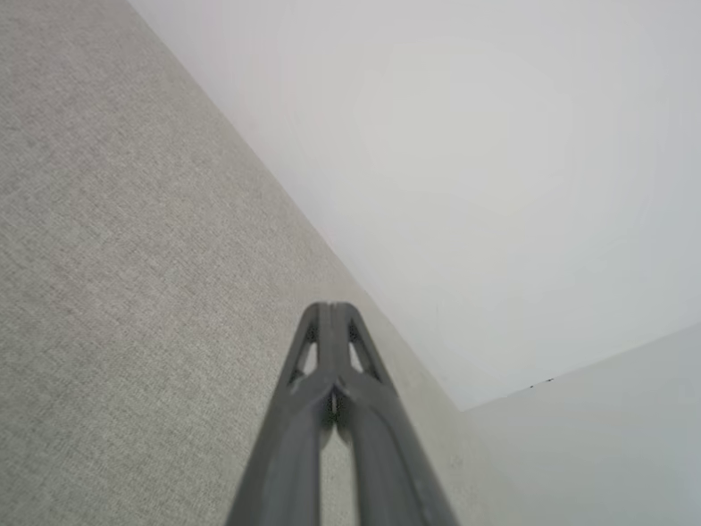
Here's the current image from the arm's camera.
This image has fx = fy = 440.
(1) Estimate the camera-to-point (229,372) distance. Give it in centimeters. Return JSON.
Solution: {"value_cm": 24.1}
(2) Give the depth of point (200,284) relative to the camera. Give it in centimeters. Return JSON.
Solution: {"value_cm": 25.5}
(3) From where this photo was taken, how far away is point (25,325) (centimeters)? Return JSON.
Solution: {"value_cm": 16.4}
